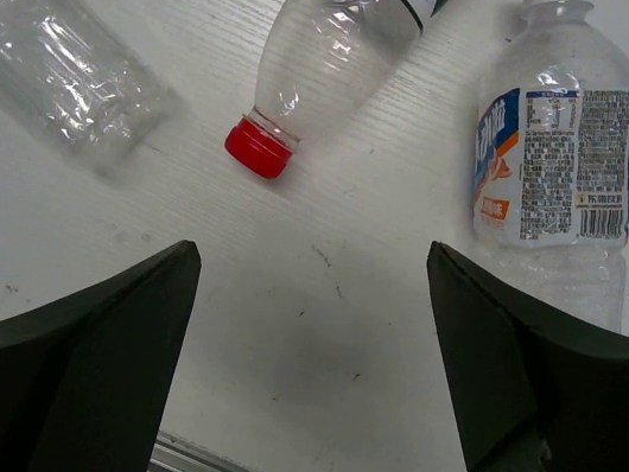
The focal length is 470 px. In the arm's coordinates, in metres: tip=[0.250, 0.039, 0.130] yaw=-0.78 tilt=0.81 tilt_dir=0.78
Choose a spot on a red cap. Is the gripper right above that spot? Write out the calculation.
Red cap: at (249, 142)
Where the gripper would land: (319, 213)
Offset right in the image ≈ -0.032 m
Offset up in the image ≈ 0.038 m
Image right, in the arm's axes = (cos(yaw), sin(yaw)) = (cos(-0.78), sin(-0.78)) = (0.711, -0.703)
Image up, in the arm's axes = (-sin(yaw), cos(yaw)) = (0.703, 0.711)
Move = offset right * image right + offset up * image up = -0.032 * (0.711, -0.703) + 0.038 * (0.703, 0.711) = (0.004, 0.050) m
Goal = tip + move = (0.250, 0.039) + (0.004, 0.050) = (0.254, 0.089) m
Length of the move = sqrt(0.004^2 + 0.050^2) = 0.050 m
Lined up (within 0.02 m)? 0.050 >= 0.02, so no
